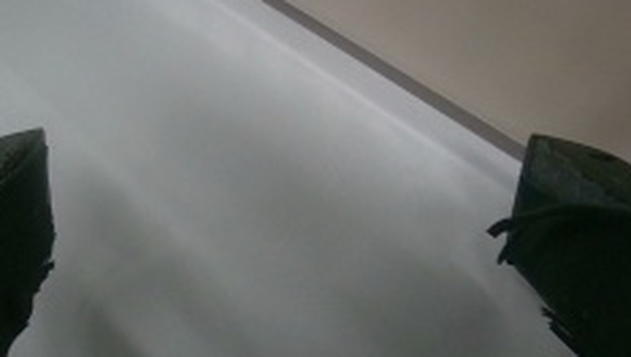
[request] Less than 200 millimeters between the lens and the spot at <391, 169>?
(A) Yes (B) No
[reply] A
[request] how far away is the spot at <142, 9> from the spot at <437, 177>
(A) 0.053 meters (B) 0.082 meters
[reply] B
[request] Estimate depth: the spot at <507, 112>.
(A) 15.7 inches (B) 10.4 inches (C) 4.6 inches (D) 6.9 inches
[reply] C
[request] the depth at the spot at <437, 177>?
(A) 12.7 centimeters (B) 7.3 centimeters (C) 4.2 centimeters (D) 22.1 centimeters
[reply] A
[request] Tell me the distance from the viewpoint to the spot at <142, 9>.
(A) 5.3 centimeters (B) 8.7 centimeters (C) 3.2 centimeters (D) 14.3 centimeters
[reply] D
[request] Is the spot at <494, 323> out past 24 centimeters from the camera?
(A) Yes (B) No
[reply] B
